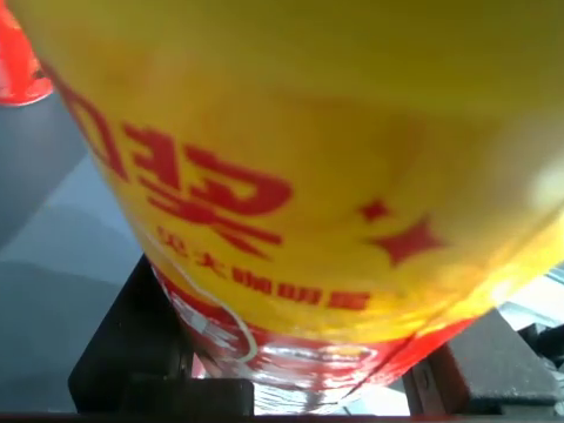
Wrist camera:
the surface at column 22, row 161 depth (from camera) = 25.3cm
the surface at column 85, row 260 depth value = 23.9cm
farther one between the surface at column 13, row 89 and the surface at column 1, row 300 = the surface at column 13, row 89
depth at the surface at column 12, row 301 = 20.8cm
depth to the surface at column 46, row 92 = 28.3cm
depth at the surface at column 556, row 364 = 48.9cm
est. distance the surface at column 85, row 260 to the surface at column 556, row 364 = 55.0cm
